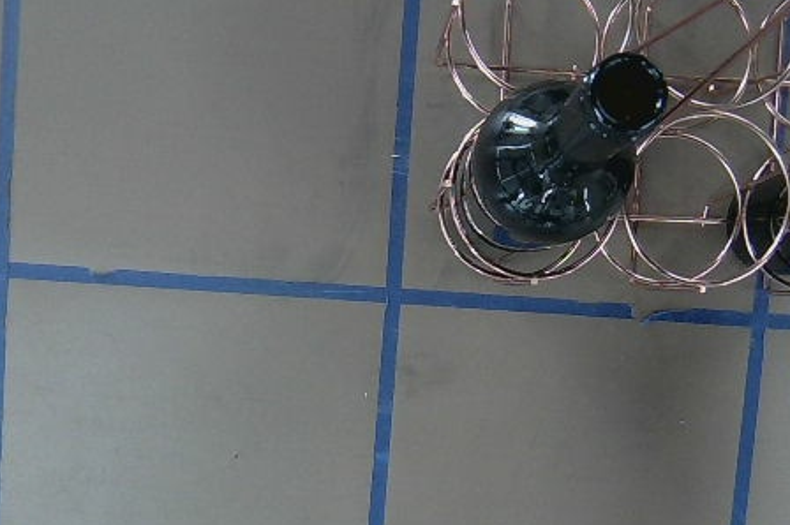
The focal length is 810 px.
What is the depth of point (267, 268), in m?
0.513
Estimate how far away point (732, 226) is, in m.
0.509
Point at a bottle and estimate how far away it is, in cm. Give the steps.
Pixel: (554, 157)
Edges: (550, 82), (603, 222)
Size in the image = sqrt((603 - 550)**2 + (222 - 82)**2) = 150 px
True size ~ 6.4 cm
Distance = focal length * true size / size in the image = 810 * 6.4 / 150 = 34.6 cm
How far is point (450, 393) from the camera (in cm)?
52.4
